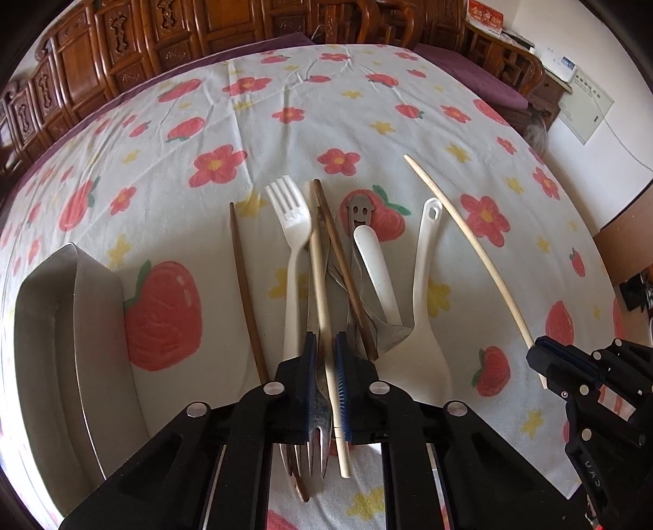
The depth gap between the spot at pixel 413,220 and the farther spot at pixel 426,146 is 3.7 centimetres.
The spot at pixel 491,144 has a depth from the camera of 23.2 centimetres.
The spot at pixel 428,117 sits 23.9 centimetres from the camera.
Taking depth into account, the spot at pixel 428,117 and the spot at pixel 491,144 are 8.8 centimetres apart.
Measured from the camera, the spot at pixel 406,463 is 4.6 centimetres away.
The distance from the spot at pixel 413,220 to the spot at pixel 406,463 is 16.4 centimetres.
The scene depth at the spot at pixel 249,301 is 14.9 centimetres.
